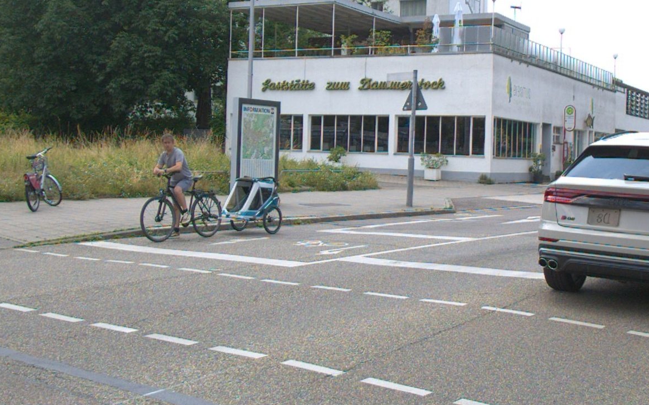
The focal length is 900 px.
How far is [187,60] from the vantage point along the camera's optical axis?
41.4m

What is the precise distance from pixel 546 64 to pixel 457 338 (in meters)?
36.0

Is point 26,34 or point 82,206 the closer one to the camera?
point 82,206

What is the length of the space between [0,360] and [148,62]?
35.0 m

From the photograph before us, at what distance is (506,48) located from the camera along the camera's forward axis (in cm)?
3643

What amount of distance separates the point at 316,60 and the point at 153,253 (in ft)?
88.5

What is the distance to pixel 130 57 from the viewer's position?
4506cm

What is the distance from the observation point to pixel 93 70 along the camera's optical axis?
4108 centimetres

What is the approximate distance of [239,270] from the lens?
1113cm

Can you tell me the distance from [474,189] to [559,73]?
515 inches

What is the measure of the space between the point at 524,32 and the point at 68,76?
2274 cm

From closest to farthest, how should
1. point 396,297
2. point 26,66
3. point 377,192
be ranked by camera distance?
point 396,297, point 377,192, point 26,66

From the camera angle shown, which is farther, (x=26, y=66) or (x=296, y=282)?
(x=26, y=66)

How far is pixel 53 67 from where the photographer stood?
42.8 metres

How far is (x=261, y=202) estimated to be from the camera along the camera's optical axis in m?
15.7

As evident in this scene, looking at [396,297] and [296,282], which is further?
[296,282]

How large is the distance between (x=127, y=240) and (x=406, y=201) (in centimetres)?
1133

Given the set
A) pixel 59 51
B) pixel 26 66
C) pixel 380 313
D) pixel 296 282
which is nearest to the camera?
pixel 380 313

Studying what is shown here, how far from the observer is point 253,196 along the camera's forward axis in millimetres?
15880

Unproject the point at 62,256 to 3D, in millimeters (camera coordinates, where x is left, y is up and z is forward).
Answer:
(3633, -713, 12633)

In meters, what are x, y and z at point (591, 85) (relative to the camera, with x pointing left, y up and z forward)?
(-14.40, 5.98, 47.65)

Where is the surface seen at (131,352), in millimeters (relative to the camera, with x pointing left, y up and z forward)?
(1394, -1032, 6624)

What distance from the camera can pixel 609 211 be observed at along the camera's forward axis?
820 centimetres
